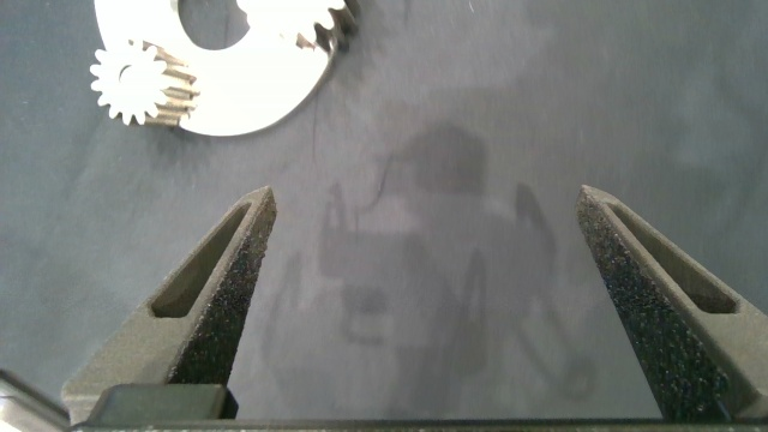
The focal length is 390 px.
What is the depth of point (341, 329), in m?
0.236
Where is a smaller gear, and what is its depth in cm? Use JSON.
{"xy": [145, 79], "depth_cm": 18.9}
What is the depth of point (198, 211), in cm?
23.5
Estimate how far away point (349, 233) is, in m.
0.226
